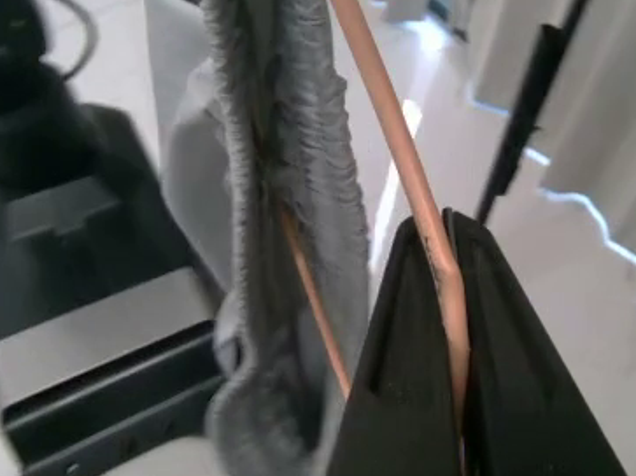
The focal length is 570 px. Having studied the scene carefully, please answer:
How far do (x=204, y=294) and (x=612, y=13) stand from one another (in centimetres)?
124.0

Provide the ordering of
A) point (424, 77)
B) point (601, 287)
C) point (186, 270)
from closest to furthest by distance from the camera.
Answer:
1. point (186, 270)
2. point (601, 287)
3. point (424, 77)

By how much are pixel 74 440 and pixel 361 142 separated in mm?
1331

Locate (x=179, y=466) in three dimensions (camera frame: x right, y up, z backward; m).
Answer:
(-0.085, -0.143, -0.363)

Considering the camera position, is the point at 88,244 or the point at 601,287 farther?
the point at 601,287

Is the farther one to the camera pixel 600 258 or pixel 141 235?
pixel 600 258

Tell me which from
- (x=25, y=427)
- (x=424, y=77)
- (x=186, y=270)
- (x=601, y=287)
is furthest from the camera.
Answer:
(x=424, y=77)

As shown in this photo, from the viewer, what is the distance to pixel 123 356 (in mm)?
393

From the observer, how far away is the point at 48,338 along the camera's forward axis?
40.6 centimetres

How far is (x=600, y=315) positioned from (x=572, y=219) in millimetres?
305

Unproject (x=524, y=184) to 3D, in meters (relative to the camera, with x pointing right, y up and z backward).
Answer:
(0.584, 0.152, -1.540)

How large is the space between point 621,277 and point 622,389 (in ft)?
1.040

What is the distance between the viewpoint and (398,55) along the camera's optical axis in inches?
74.67

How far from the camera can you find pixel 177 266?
44.8cm

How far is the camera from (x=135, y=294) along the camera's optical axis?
0.424 m

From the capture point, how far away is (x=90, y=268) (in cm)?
44.6

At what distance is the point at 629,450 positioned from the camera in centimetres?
107.3

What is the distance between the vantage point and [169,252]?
45.7cm

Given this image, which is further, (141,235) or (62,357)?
(141,235)

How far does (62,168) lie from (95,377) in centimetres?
18.0

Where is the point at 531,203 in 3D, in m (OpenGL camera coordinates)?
(0.589, 0.095, -1.500)

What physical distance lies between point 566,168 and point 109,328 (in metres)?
1.357

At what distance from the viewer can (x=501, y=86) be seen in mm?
1671
